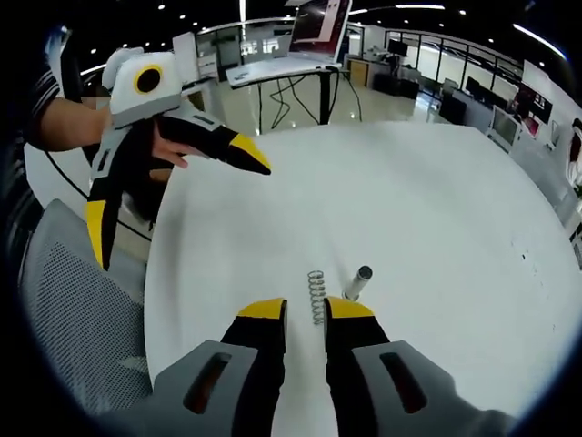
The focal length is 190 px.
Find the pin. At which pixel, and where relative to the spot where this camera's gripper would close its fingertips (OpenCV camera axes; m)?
(357,283), offset (0.040, -0.011, 0.009)

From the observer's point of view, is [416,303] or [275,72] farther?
[275,72]

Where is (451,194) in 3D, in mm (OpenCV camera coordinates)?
(272, -38, 264)

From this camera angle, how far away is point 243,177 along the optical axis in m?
0.306

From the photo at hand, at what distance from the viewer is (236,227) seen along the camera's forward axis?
0.237m

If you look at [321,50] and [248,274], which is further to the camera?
[321,50]

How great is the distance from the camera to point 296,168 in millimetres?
314

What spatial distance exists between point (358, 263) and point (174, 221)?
10.28 inches

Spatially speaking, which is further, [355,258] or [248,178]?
[248,178]

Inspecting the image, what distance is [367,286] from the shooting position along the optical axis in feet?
0.583

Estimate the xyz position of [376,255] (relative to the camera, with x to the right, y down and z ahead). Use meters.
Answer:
(0.087, 0.044, 0.201)

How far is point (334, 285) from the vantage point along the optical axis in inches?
7.16

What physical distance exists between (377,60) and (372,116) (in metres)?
2.663

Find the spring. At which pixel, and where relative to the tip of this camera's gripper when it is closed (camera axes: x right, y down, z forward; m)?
(316, 296), offset (0.013, 0.015, 0.048)

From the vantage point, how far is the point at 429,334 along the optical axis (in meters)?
0.132

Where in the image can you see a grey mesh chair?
(83,309)

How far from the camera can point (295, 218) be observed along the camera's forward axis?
243 mm

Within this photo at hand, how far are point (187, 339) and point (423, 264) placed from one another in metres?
0.270

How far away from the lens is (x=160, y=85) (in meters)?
0.107

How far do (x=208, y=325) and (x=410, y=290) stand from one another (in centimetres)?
21.0
